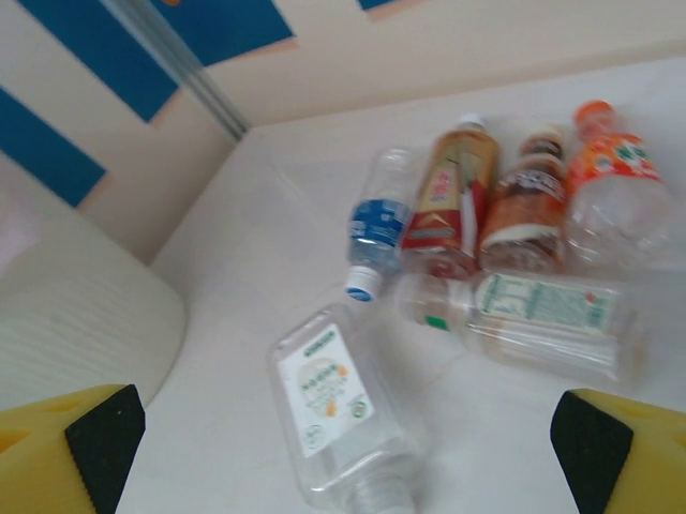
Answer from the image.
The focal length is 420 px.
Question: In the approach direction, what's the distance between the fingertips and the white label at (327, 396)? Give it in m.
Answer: 0.158 meters

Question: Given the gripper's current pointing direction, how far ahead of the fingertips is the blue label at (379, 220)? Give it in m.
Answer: 0.282 meters

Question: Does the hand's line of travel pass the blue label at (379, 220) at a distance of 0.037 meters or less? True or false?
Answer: false

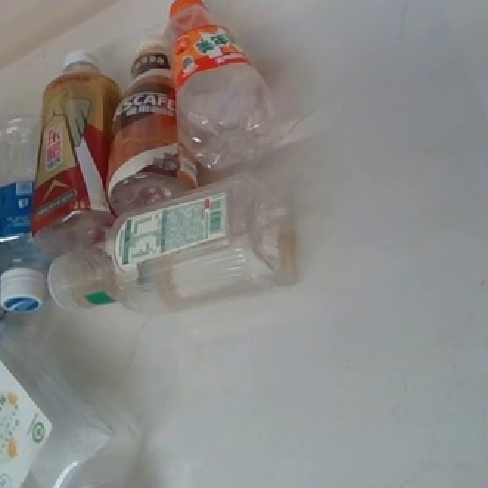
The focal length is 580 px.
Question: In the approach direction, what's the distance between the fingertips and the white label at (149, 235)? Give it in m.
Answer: 0.213 meters

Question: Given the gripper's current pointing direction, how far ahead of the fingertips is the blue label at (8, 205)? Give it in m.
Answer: 0.305 meters

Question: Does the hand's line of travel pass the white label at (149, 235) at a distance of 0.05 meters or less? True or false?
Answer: false

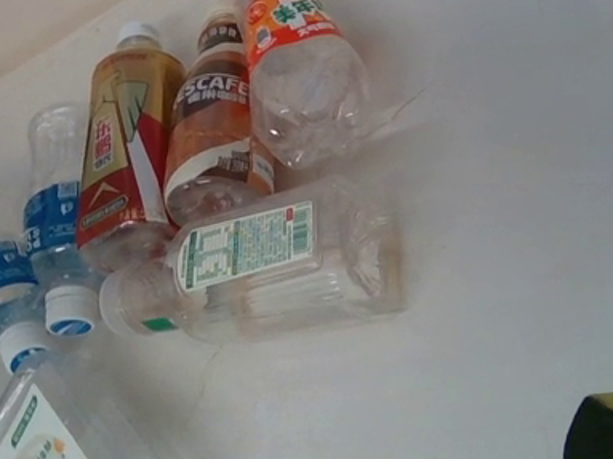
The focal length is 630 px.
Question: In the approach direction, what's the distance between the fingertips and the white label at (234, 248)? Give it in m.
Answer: 0.176 meters

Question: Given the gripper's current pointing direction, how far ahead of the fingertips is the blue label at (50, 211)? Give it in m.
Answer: 0.276 meters

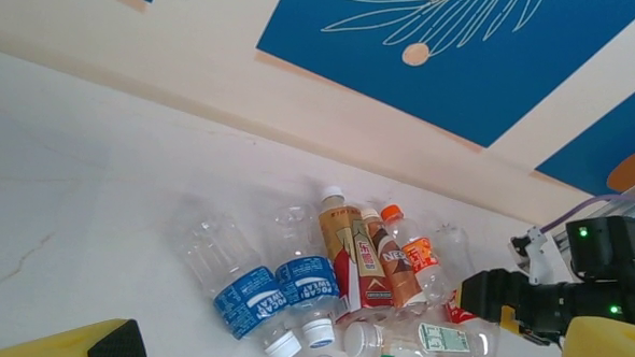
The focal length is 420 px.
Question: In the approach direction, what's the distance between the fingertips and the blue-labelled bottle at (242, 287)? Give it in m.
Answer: 0.245 meters

